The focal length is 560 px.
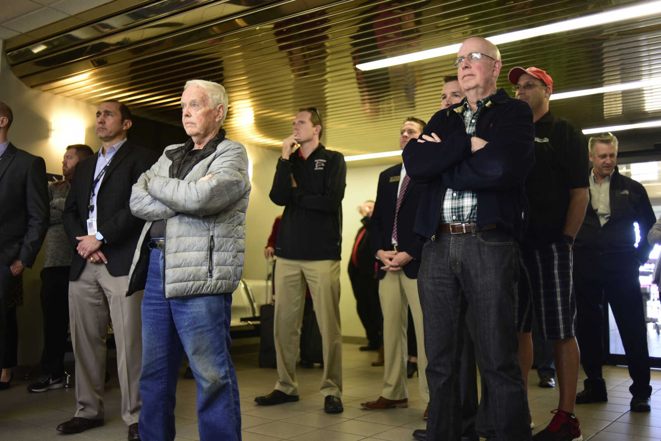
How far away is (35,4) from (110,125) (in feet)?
7.04

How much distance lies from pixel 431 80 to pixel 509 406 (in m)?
4.18

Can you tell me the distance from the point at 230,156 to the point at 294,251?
168 centimetres

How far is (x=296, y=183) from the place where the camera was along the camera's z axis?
4203mm

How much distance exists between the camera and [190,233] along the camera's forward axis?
2.29 metres

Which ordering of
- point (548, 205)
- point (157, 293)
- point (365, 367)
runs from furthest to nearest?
point (365, 367)
point (548, 205)
point (157, 293)

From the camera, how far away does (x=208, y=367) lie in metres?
2.25

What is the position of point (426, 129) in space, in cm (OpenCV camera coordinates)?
(42, -39, 242)

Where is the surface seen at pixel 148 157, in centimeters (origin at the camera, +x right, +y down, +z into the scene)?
(-113, -39, 346)

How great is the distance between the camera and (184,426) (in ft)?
11.1

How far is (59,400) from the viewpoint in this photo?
4172 mm

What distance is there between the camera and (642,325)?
13.8 feet

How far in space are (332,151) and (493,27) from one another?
1.61 meters

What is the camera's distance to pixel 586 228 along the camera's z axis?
4793 millimetres

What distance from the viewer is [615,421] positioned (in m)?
3.63

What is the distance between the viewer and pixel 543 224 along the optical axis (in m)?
2.94

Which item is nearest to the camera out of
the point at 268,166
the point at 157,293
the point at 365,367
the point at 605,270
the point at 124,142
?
the point at 157,293

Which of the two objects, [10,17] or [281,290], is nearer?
[281,290]

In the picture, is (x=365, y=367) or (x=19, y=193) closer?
(x=19, y=193)

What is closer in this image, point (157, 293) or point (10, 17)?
point (157, 293)

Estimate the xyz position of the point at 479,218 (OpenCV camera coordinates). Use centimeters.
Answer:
(56, -1, 211)

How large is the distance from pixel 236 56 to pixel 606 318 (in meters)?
5.28

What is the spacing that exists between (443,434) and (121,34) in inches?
160
